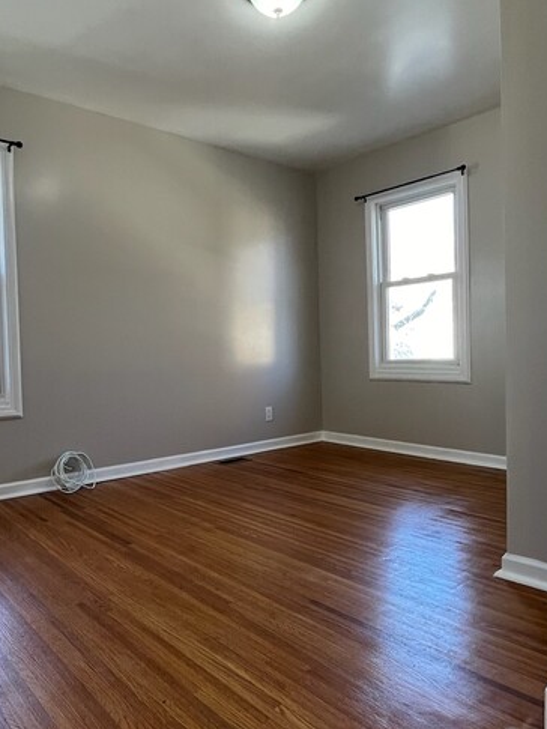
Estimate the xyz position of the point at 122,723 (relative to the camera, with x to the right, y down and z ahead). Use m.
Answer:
(-0.35, 0.83, 1.18)

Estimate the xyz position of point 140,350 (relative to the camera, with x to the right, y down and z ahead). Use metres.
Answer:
(-0.99, -0.10, 3.79)

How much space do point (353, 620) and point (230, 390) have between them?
111 inches

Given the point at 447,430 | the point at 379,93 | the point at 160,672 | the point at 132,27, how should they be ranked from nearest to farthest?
the point at 160,672 → the point at 132,27 → the point at 379,93 → the point at 447,430

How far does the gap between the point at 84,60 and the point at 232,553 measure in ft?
9.08

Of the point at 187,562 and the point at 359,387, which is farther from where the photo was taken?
the point at 359,387

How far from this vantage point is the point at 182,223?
4044 mm

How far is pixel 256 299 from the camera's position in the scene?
4.58 m

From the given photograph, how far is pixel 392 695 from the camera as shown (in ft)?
4.30

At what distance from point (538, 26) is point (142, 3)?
68.5 inches

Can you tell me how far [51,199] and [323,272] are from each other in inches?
101

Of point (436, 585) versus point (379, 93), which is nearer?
point (436, 585)

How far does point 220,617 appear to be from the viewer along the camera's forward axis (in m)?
1.69

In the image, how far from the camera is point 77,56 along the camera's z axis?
9.42ft

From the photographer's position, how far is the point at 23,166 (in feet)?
10.6

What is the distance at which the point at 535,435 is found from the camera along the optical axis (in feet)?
6.24

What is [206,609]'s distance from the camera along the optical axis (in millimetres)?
1742

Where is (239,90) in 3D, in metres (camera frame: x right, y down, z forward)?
(-0.23, -1.76, 3.40)

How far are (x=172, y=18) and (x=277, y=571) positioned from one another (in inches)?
104

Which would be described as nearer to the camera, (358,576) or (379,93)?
(358,576)

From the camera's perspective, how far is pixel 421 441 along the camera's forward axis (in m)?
4.37

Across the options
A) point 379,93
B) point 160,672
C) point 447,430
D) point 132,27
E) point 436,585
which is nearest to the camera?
point 160,672

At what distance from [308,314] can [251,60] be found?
240 centimetres
